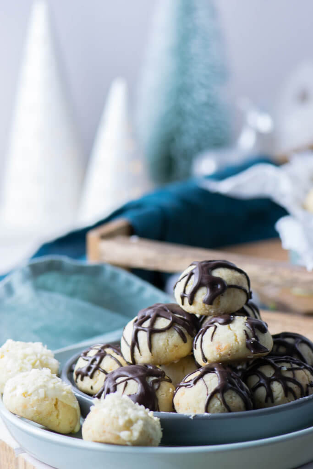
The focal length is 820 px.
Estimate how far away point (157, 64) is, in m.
1.020
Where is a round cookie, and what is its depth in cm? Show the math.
Position in the image: (140, 387)
Opposite edges: (106, 378), (172, 393)
Span in pixels = √((172 − 106)² + (393 − 378)²) = 68 px
Actual span ≈ 3.4 cm
Depth = focal length × actual span / span in pixels = 820 × 3.4 / 68 = 41.0 cm
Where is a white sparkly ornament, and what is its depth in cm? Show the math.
Position in the image: (112, 160)
Opposite edges: (105, 215), (123, 80)
Span in pixels = √((123 − 105)² + (215 − 80)²) = 136 px
Actual span ≈ 15.5 cm
Depth = focal length × actual span / span in pixels = 820 × 15.5 / 136 = 93.5 cm
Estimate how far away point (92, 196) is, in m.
0.931
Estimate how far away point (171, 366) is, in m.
0.435
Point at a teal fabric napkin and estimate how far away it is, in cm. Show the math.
Position in the image: (185, 219)
Opposite edges: (35, 255), (282, 208)
Span in pixels = √((282 − 35)² + (255 − 208)²) = 251 px
Actual span ≈ 24.0 cm
Depth = focal length × actual span / span in pixels = 820 × 24.0 / 251 = 78.4 cm
